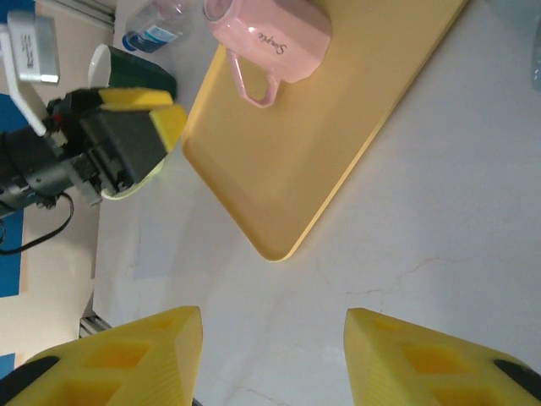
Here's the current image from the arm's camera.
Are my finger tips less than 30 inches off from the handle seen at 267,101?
yes
